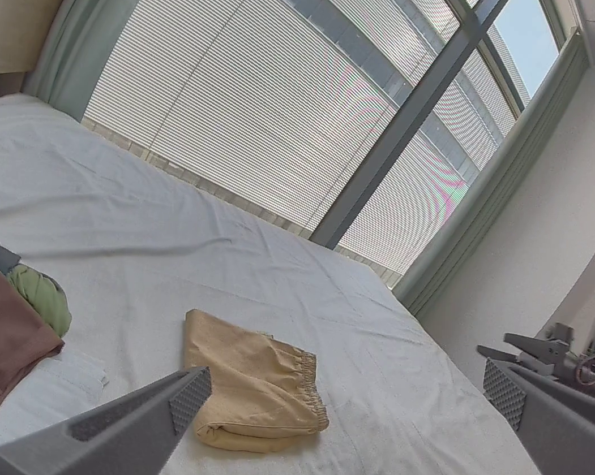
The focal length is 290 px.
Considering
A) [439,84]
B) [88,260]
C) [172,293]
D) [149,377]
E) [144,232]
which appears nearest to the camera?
[149,377]

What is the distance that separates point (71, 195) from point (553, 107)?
2.859 meters

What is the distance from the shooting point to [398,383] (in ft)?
2.548

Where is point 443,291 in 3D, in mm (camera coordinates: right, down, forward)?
(1134, 437, 2111)

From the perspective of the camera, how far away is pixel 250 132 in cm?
132.5

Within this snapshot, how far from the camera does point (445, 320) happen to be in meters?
2.023

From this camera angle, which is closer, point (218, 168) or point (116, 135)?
point (116, 135)

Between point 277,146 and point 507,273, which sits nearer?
point 277,146

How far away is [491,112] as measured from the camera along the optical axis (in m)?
1.653

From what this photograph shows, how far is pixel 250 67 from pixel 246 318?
1.060 meters

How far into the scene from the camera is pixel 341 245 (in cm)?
173.7

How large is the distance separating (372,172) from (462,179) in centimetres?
78.3

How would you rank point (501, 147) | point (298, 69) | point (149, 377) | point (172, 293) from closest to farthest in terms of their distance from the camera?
point (149, 377)
point (172, 293)
point (298, 69)
point (501, 147)

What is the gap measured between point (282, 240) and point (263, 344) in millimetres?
768

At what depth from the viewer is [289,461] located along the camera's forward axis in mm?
407

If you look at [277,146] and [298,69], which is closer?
[298,69]

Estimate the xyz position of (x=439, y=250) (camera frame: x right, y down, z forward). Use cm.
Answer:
(99.0, 10.0, 191.5)

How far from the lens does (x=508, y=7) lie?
133.2 centimetres

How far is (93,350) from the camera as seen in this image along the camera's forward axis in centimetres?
38.3

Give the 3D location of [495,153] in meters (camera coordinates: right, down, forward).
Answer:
(1.368, -0.586, 1.715)

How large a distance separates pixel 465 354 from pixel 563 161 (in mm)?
1660

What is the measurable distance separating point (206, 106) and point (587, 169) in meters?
2.495

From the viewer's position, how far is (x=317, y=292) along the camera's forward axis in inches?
41.42
